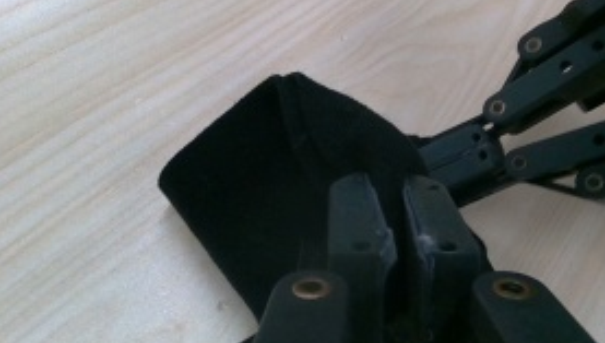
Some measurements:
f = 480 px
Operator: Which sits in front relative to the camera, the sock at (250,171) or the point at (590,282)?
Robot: the sock at (250,171)
